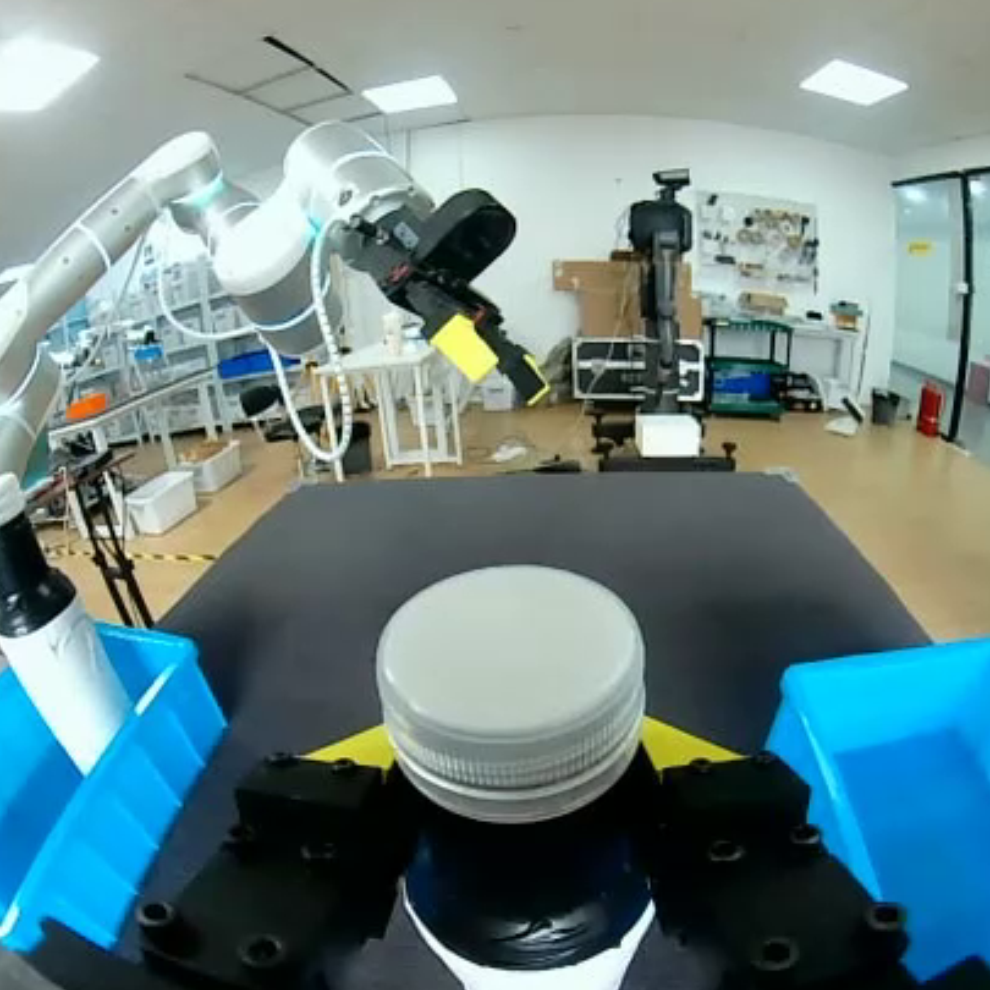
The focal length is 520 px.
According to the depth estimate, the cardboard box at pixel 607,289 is 3.514 m from the camera.
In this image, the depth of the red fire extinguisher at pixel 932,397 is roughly 3.236 m.
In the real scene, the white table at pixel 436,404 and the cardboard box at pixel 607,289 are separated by 1.642 m, point to point.
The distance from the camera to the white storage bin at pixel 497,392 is 3.991 m.
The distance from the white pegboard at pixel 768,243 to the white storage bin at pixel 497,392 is 2.676 m.
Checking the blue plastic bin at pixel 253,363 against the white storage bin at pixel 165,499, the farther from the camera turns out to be the blue plastic bin.
